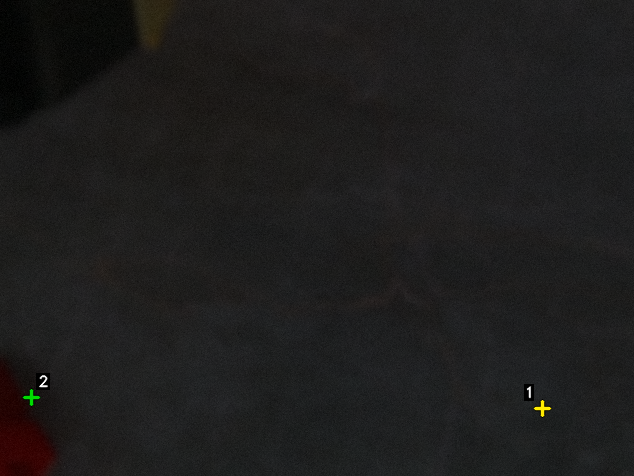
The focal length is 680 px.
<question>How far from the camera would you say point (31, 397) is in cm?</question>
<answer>Roughly 26.6 centimeters.</answer>
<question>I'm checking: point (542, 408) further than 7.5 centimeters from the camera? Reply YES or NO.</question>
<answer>YES.</answer>
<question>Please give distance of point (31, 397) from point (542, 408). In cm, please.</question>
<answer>It comes to 18.9 centimeters.</answer>
